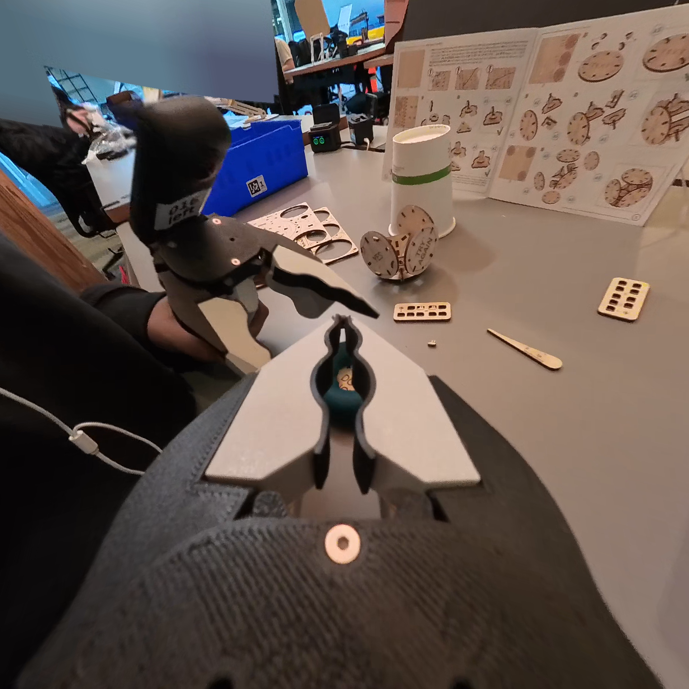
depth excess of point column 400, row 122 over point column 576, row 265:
152 mm
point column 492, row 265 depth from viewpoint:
316 mm
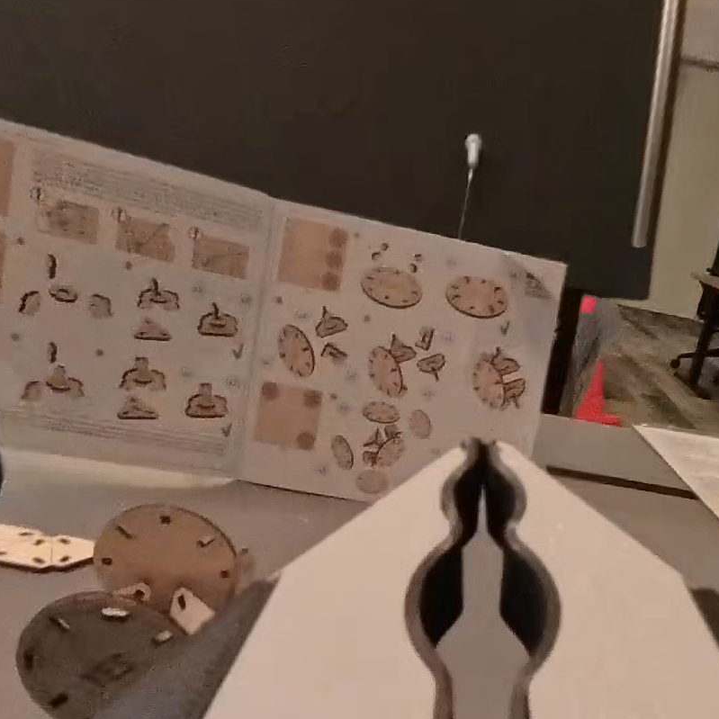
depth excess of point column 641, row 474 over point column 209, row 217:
114 mm
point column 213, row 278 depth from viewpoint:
460 mm
